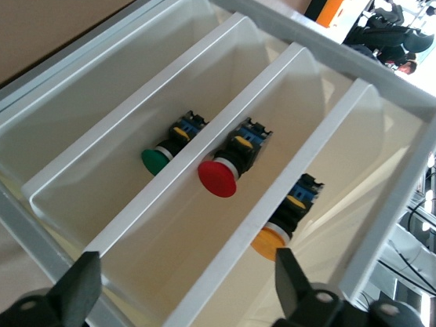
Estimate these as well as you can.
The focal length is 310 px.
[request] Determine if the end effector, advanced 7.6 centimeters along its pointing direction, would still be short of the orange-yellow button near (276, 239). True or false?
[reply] False
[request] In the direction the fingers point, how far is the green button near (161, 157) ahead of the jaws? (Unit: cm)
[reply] 9.0 centimeters more.
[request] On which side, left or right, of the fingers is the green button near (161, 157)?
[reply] Left, I think.
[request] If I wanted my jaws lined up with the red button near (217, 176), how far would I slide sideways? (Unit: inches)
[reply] Something like 0.7 inches to the right.
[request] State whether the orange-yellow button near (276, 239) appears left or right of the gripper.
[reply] Going by the photo, right.
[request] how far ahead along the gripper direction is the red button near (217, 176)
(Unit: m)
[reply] 0.074 meters or so.
